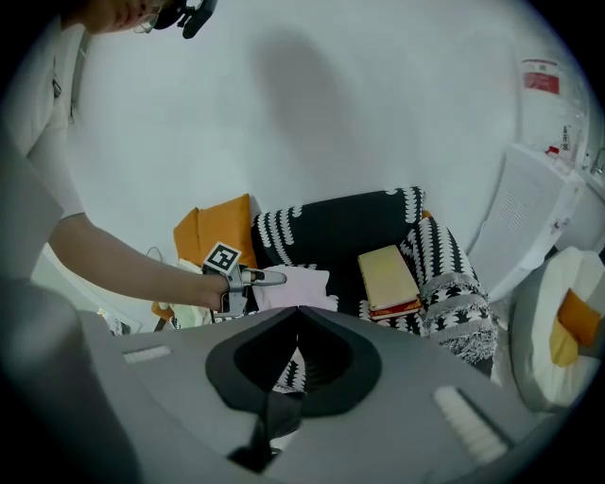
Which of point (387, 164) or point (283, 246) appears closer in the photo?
point (387, 164)

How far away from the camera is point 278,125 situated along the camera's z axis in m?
0.443

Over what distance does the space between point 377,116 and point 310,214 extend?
1.524ft

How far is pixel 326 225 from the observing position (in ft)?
2.102

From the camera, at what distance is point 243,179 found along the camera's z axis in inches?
24.43

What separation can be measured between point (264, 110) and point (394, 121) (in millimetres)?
463

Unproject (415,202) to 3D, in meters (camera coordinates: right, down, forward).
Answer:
(0.515, -0.162, 0.517)

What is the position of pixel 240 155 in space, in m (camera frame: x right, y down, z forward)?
(-0.253, -0.367, 0.546)

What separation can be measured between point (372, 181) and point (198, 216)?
1.015 meters

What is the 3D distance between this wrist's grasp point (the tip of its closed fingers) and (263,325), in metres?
0.034

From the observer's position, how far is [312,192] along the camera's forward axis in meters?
0.606

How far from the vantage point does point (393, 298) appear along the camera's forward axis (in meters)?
0.438

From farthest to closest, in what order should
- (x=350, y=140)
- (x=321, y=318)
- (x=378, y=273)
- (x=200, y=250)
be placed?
(x=200, y=250), (x=378, y=273), (x=350, y=140), (x=321, y=318)

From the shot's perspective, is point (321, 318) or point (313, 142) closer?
point (321, 318)

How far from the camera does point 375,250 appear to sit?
0.616 metres

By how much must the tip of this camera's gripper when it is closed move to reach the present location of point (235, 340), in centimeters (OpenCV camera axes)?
(-2.4, -0.3, -4.8)

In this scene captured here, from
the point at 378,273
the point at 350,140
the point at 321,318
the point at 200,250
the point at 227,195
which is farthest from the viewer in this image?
the point at 200,250

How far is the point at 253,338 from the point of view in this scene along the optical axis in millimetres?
63

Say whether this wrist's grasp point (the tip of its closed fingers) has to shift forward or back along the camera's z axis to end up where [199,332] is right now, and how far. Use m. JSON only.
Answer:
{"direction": "back", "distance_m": 0.046}

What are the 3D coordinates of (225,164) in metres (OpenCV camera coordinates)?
(-0.343, -0.355, 0.583)

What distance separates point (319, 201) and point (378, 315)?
0.519 meters

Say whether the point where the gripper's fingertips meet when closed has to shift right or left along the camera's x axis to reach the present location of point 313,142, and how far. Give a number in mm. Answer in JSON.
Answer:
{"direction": "right", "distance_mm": 62}

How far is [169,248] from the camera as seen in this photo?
1.184 m

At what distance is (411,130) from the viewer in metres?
0.351

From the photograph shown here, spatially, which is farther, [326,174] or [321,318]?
[326,174]

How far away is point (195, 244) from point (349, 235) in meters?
1.018

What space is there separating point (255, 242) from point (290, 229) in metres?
0.227
